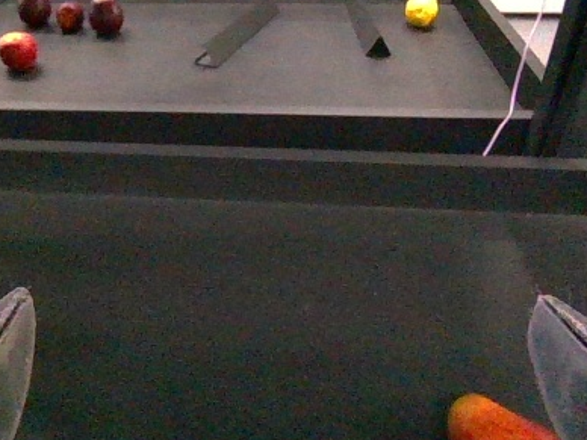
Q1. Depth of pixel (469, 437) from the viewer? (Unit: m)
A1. 0.508 m.

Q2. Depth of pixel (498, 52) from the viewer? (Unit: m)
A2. 1.154 m.

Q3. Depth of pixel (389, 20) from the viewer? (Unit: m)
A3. 1.364 m.

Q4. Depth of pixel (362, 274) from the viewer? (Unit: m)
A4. 0.705 m.

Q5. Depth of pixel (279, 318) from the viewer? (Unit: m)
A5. 0.645 m.

